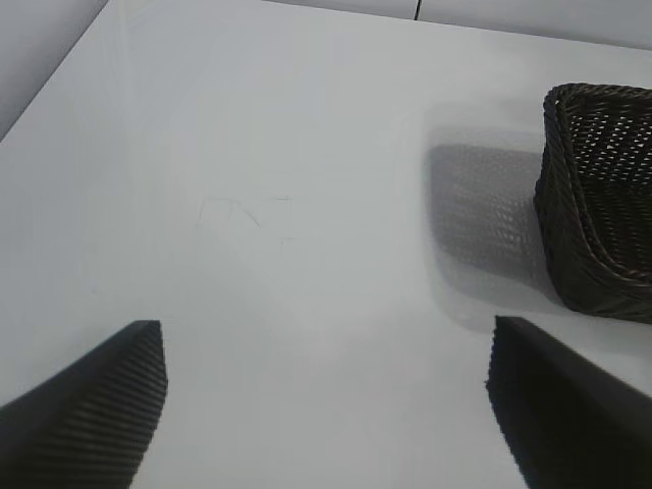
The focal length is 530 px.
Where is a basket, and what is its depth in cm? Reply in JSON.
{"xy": [602, 204], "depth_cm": 48.0}
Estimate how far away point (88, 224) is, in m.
0.42
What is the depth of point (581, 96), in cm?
44.8
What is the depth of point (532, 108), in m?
0.56
